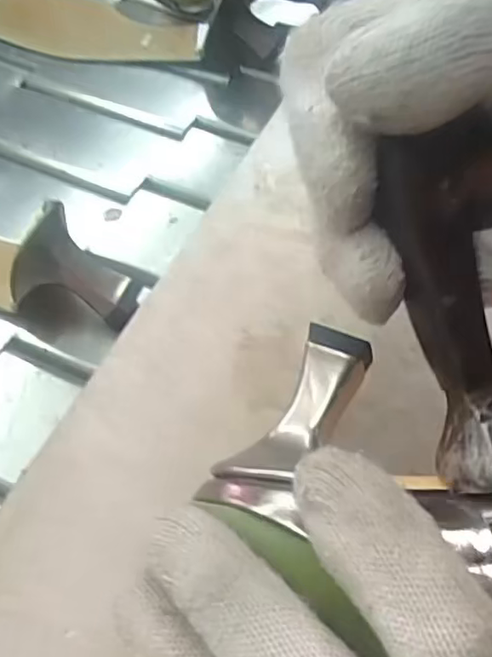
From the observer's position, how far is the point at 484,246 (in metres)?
0.16

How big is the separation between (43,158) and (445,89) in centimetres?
31.6

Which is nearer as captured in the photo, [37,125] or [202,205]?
[202,205]

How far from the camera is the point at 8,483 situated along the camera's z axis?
0.906 ft

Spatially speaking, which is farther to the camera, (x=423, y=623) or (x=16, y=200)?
(x=16, y=200)

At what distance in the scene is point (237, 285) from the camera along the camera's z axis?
0.27 meters

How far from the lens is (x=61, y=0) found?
485mm

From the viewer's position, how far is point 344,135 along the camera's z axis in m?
0.14

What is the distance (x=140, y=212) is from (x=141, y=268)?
0.04 metres

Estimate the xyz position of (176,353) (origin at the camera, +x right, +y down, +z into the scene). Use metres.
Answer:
(-0.027, 0.010, 0.250)

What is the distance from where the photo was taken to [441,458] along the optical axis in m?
0.16

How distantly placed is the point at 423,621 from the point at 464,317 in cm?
7.2

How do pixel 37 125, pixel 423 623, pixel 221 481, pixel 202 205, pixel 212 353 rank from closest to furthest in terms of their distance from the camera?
1. pixel 423 623
2. pixel 221 481
3. pixel 212 353
4. pixel 202 205
5. pixel 37 125

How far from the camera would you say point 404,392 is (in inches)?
9.35

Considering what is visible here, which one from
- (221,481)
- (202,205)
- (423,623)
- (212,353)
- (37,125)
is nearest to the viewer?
(423,623)

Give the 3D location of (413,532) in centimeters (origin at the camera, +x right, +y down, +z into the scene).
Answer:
(3.8, 4.6, 13.5)

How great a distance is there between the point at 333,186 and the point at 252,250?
0.13 metres

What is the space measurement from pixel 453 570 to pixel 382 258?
0.244ft

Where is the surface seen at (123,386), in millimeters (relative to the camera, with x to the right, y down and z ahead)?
(-46, 23, 242)

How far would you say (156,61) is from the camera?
17.42 inches

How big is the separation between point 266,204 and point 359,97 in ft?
0.52

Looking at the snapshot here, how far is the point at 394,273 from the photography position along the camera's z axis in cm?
15.1
